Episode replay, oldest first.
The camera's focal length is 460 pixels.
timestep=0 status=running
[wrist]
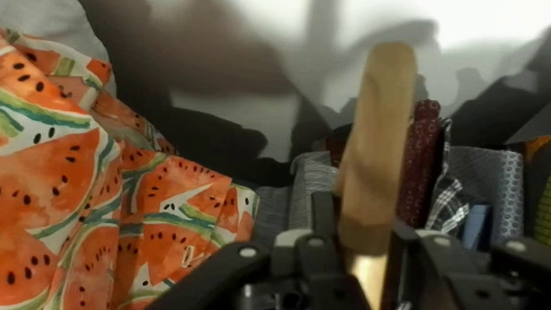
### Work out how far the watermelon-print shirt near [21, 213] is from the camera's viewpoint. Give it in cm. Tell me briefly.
Maybe 26.8 cm.

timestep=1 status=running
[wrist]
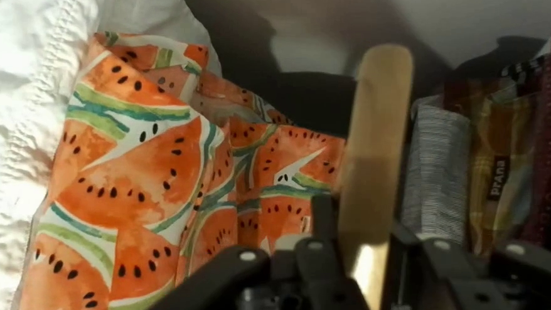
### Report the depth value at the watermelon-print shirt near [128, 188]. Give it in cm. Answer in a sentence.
I'd say 27.4 cm.

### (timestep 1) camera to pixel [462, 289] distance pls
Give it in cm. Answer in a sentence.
I'd estimate 9.7 cm.

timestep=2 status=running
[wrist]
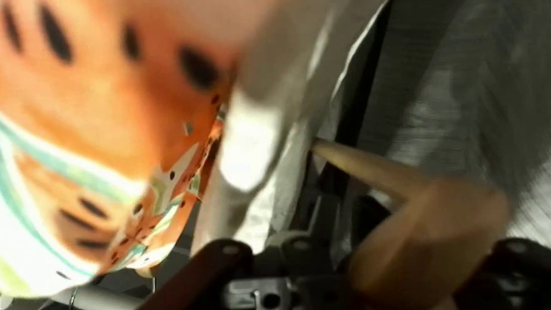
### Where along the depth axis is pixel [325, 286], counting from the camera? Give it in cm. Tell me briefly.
Close to 9.7 cm.

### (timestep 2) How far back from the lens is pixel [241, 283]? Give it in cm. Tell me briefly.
About 11.4 cm from the camera.

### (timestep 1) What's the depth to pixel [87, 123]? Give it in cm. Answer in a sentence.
The camera is 27.7 cm from pixel [87, 123].

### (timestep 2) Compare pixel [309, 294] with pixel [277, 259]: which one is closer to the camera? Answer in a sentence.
It looks like pixel [309, 294] is nearer.

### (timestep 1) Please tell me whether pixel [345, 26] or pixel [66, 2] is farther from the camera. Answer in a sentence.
My answer is pixel [345, 26].

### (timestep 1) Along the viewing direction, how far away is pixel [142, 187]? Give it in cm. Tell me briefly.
Depth: 27.8 cm.

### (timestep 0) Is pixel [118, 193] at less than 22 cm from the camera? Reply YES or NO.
NO

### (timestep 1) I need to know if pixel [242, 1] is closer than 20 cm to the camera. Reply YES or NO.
NO

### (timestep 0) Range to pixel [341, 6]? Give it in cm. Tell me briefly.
Roughly 34.3 cm.

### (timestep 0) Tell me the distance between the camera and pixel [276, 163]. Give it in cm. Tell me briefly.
About 66.7 cm.

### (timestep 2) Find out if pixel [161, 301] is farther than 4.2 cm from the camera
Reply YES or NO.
YES

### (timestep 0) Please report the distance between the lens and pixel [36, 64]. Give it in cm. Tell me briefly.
Depth: 31.2 cm.

